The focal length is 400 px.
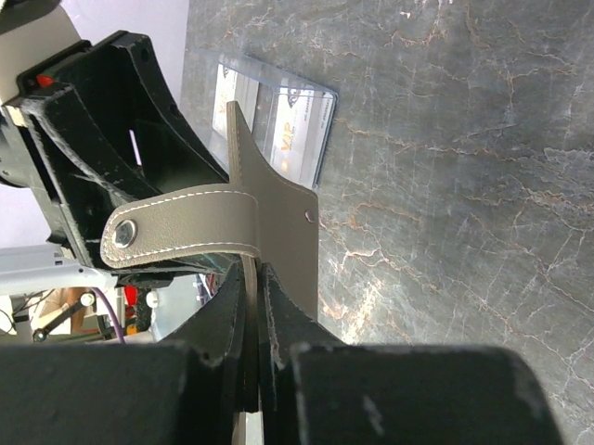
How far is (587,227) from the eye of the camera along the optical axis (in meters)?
0.20

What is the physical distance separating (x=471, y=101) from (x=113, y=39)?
0.647 ft

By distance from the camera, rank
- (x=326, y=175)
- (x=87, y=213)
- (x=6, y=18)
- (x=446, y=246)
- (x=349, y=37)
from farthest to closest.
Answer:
(x=326, y=175) > (x=349, y=37) > (x=446, y=246) > (x=87, y=213) > (x=6, y=18)

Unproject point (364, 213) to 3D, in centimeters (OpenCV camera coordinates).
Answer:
(5.2, -0.7, 32.1)

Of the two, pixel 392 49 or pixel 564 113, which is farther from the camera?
pixel 392 49

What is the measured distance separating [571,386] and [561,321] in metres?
0.03

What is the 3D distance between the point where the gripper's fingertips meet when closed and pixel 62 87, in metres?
0.11

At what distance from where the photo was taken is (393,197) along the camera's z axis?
29.4 cm

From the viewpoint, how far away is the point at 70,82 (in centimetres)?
16.9

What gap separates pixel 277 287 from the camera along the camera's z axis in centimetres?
11.3

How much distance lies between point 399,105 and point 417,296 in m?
0.13

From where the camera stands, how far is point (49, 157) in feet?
0.54

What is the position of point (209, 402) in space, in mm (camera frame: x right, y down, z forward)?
(-10, 21, 46)

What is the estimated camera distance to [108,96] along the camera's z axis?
0.19 meters

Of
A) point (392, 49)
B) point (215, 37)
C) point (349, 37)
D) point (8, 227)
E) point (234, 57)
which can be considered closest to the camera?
point (392, 49)

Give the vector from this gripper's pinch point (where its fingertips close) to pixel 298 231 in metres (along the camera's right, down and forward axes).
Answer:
(0.016, -0.014, 0.036)

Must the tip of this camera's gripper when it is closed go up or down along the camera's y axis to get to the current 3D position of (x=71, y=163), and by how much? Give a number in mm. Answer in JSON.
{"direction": "up", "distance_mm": 45}

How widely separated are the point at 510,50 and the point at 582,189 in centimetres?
8.0

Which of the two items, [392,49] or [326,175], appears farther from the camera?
[326,175]

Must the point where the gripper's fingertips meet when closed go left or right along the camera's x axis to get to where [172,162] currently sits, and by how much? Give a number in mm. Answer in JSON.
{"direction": "left", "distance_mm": 54}

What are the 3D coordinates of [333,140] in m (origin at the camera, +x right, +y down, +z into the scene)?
(0.030, -0.070, 0.345)

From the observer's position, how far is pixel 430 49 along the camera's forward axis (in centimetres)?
25.8

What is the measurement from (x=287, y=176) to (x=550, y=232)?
0.22 metres

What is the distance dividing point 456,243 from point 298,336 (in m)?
0.20

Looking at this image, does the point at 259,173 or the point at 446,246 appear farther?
the point at 446,246

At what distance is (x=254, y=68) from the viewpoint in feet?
1.42

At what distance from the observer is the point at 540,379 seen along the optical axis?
22.0cm
